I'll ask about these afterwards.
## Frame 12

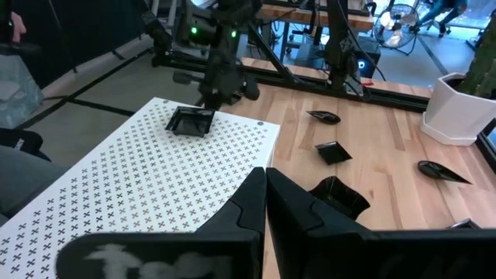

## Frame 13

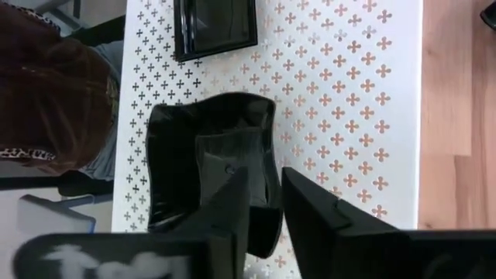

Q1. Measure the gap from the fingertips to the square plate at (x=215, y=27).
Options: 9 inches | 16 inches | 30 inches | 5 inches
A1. 5 inches

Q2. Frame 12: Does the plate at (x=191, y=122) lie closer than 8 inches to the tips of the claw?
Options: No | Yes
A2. No

